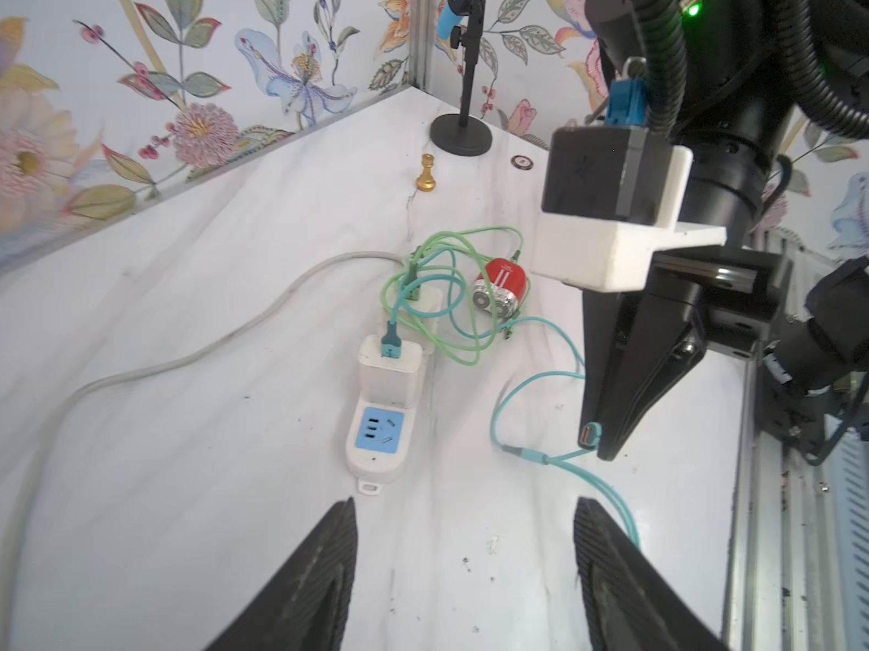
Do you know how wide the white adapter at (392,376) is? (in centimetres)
5
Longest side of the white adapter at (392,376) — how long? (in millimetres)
114
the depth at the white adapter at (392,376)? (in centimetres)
28
